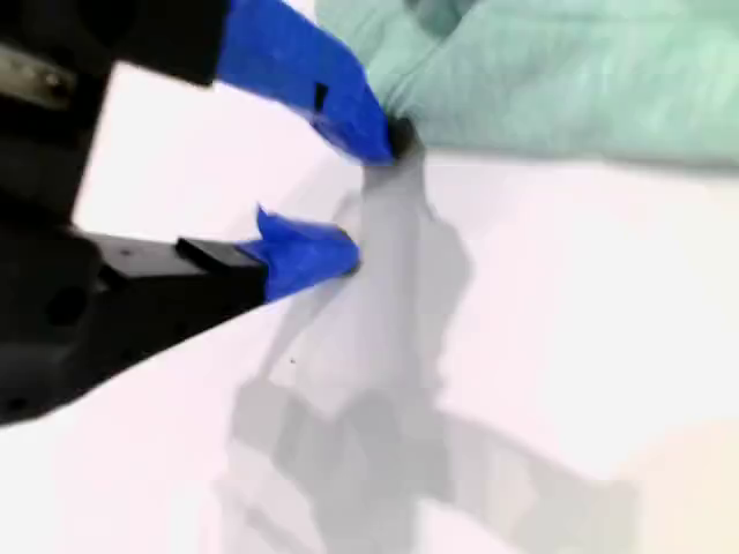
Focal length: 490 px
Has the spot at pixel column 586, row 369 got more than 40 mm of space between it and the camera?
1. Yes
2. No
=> 1
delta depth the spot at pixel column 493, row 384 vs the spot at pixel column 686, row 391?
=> 22 mm
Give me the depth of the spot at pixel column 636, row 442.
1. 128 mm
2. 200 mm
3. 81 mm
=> 3
